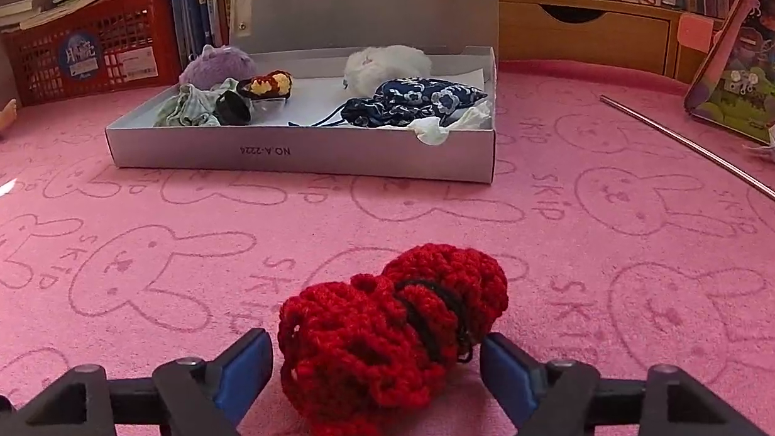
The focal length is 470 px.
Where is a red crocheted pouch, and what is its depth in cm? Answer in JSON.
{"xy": [394, 336], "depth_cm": 12.2}
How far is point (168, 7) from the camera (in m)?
0.53
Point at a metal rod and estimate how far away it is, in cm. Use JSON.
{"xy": [702, 151], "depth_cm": 30.6}
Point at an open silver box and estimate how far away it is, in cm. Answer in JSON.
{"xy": [298, 153], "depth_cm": 29.7}
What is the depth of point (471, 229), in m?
0.25
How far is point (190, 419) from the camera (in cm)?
7.0
